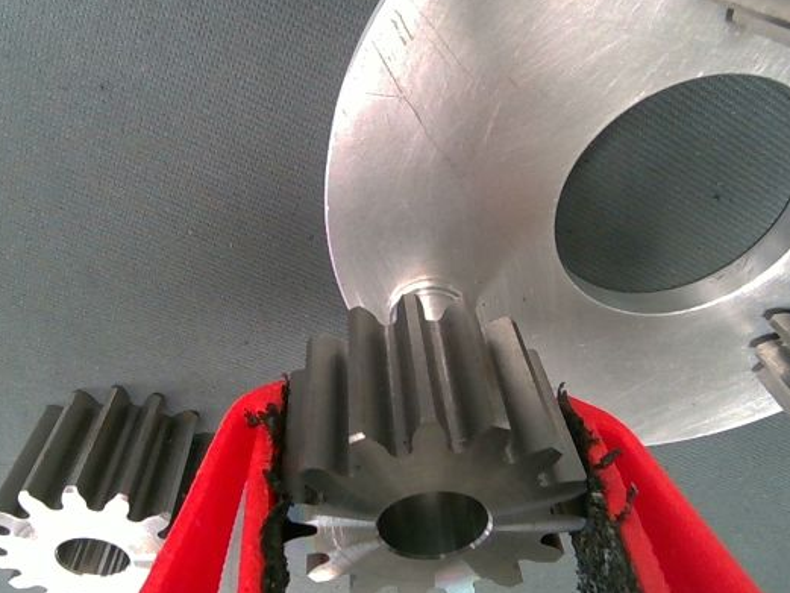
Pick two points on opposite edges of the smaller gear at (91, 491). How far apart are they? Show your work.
Real size ≈ 4.8 cm
Endpoints: (45, 590), (133, 405)
Size in the image = √((133 - 45)² + (590 - 405)²) = 205 px
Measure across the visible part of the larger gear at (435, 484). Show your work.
Real size ≈ 4.0 cm
Endpoints: (426, 319), (441, 587)
Size in the image = √((441 - 426)² + (587 - 319)²) = 268 px
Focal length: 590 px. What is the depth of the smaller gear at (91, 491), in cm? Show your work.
Distance from the camera = focal length · real size / size in the image = 590 · 4.8 / 205 = 13.8 cm
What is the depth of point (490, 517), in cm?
8.1
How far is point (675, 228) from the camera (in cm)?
12.3
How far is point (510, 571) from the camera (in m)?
0.088
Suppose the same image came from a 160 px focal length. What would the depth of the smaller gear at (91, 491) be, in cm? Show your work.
Distance from the camera = focal length · real size / size in the image = 160 · 4.8 / 205 = 3.7 cm
